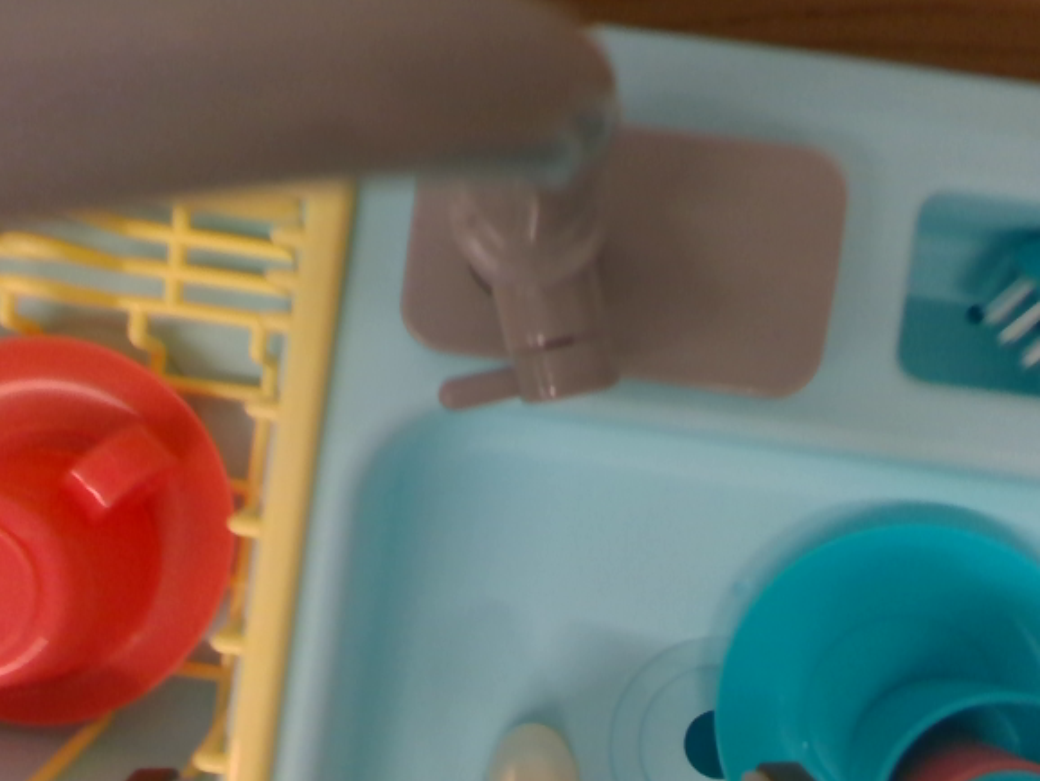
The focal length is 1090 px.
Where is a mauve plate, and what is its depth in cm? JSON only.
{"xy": [733, 261], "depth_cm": 21.7}
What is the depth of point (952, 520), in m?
0.292
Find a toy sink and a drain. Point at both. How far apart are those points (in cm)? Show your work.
Toy sink: at (483, 567), depth: about 29.6 cm
Drain: at (690, 738), depth: about 29.7 cm
Offset across the image: about 7.2 cm
Depth offset = 29.7 - 29.6 = 0.1 cm
Straight-line distance = sqrt(offset across the image^2 + depth offset^2) = sqrt(7.2^2 + 0.1^2) = 7.2 cm
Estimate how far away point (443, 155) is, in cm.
8.8
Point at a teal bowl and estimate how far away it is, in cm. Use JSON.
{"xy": [859, 655], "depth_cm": 28.7}
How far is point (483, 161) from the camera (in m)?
0.092
